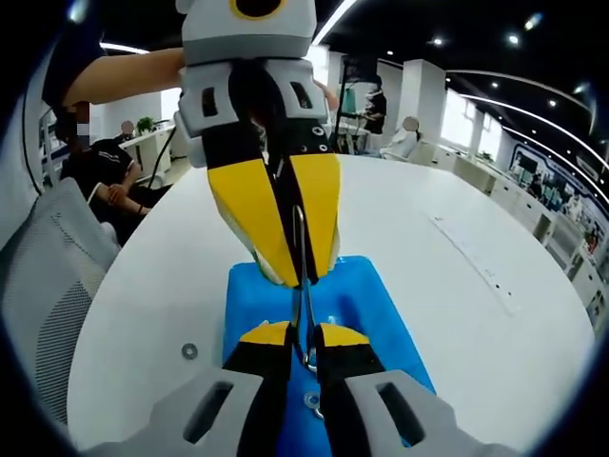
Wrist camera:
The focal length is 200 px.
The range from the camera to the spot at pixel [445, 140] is 348.1 centimeters.
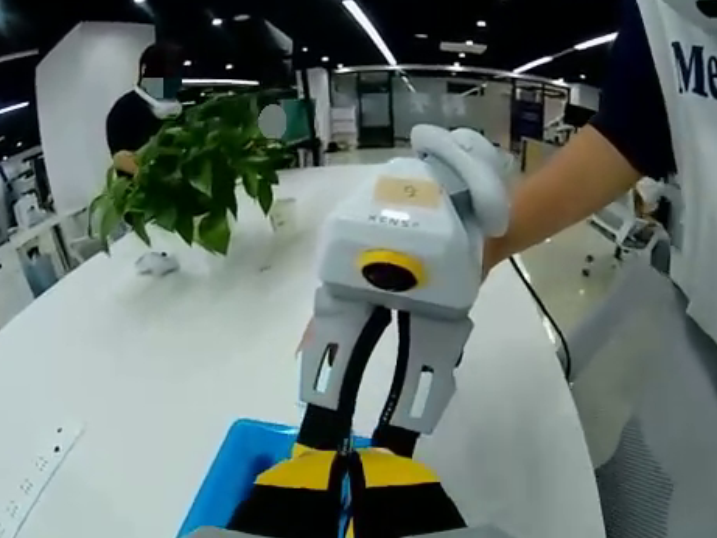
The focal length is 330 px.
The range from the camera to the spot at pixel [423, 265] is 12.3 centimeters.
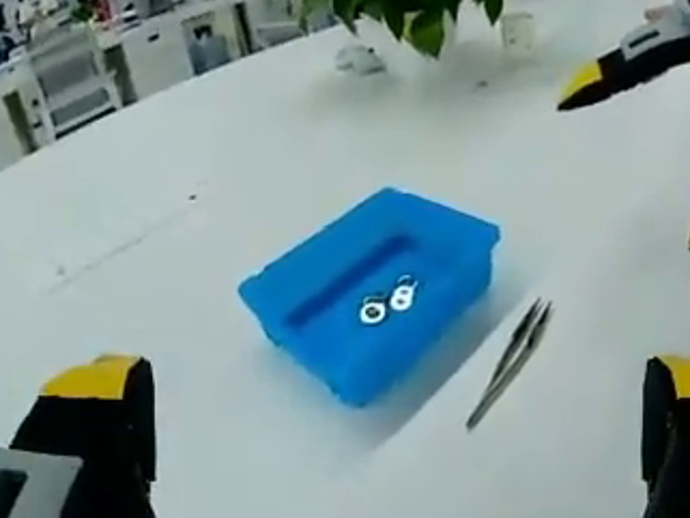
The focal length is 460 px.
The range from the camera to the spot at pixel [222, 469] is 27.5 centimeters.
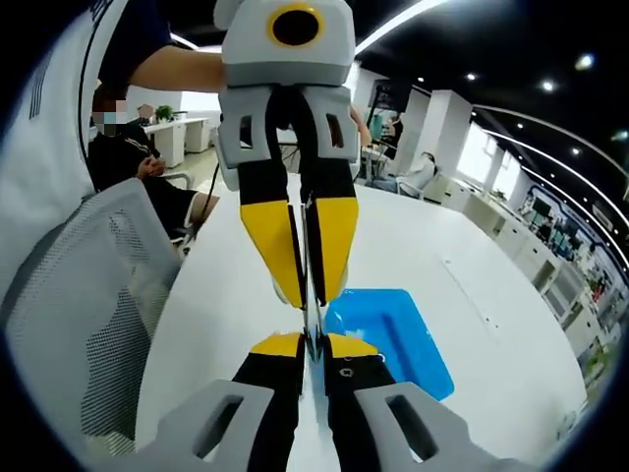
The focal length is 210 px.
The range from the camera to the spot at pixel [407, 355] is 23.3 centimeters.
